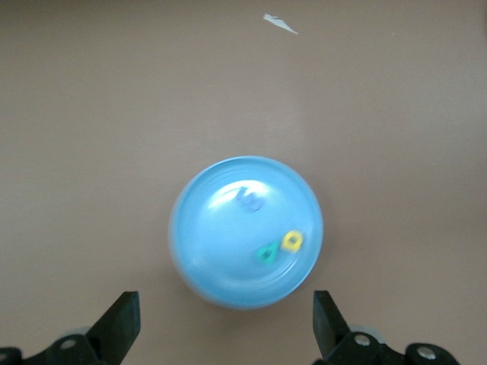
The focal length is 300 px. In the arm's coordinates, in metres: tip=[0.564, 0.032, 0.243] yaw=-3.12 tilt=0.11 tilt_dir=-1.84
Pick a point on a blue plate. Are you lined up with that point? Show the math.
Blue plate: pixel (221, 251)
Going straight down, the gripper lands at: (233, 234)
Error right in the picture ≈ -0.017 m
Error up in the picture ≈ -0.023 m
Picture right, in the arm's axes = (cos(yaw), sin(yaw)) = (cos(-3.12), sin(-3.12)) = (-1.000, -0.022)
Picture up, in the arm's axes = (-sin(yaw), cos(yaw)) = (0.022, -1.000)
Move = error right × picture right + error up × picture up = -0.017 × (-1.000, -0.022) + (-0.023) × (0.022, -1.000) = (0.016, 0.023) m
New position = tip + move = (0.564, 0.032) + (0.016, 0.023) = (0.580, 0.055) m
Length of the move = √(0.016² + 0.023²) = 0.028 m
Lined up (within 0.02 m)? 0.028 ≥ 0.02, so no
